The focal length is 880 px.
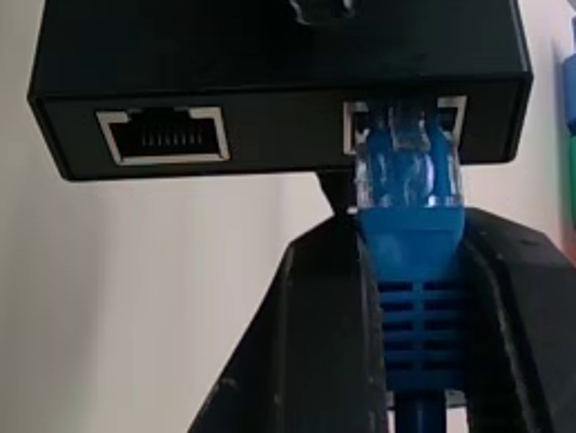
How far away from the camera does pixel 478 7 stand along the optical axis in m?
0.113

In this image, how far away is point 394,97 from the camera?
0.109 meters

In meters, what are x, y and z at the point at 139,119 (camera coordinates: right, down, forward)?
(-0.019, -0.012, 0.111)

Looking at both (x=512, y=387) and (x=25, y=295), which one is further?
(x=25, y=295)

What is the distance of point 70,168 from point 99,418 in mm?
106

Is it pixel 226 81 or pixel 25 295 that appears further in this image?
pixel 25 295

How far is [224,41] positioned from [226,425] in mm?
56

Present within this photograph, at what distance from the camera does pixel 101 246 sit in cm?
23.3

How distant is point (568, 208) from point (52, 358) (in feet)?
1.490

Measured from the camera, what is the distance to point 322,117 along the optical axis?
0.372 ft

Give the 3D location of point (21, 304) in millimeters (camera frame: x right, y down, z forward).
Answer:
(-61, 20, 206)

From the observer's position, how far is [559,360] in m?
0.067

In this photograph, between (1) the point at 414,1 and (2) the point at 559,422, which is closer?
(2) the point at 559,422

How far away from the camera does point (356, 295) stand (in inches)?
2.96

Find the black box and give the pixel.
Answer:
(280,5)

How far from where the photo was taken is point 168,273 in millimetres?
249

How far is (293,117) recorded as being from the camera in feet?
0.371

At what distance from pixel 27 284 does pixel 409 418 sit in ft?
0.472
